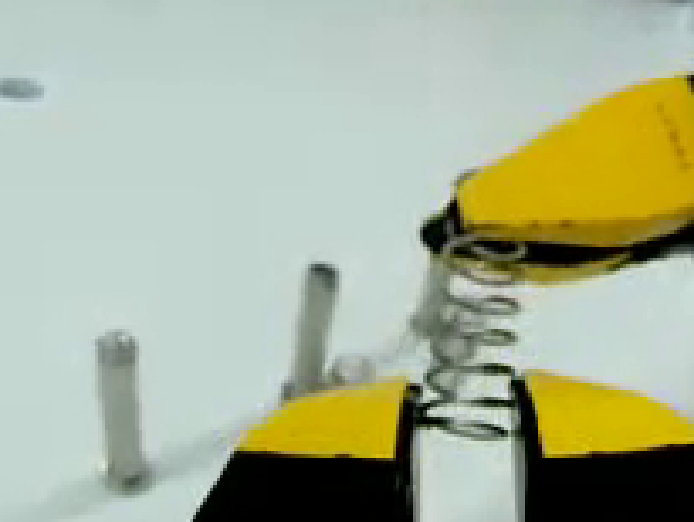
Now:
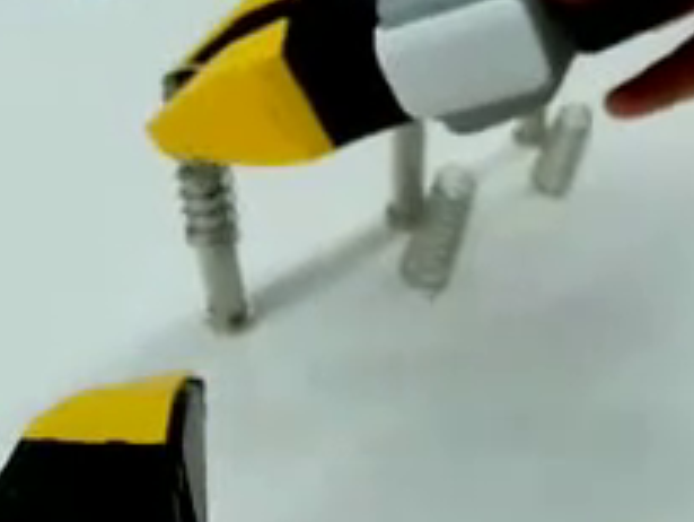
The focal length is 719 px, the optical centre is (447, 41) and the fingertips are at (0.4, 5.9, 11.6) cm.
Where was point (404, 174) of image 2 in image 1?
[305, 354]
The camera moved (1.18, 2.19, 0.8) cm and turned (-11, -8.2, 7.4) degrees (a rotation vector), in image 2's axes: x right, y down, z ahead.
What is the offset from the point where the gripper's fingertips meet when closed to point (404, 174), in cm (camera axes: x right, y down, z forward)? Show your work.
Same point in image 1: (305, 354)
Lens distortion: too large to triangulate
Estimated depth: about 24.2 cm
Right of the camera = (x - centre x) * depth / focal length = (404 - 447) * 24.2 / 719 = -1.4 cm
Down from the camera = (y - centre y) * depth / focal length = (174 - 41) * 24.2 / 719 = 4.5 cm
From the fingertips = (right, down, depth) - fingertips = (-1.4, 4.5, 24.2) - (0.4, 5.9, 11.6) = (-1.8, -1.4, 12.6) cm
Between the fingers? no
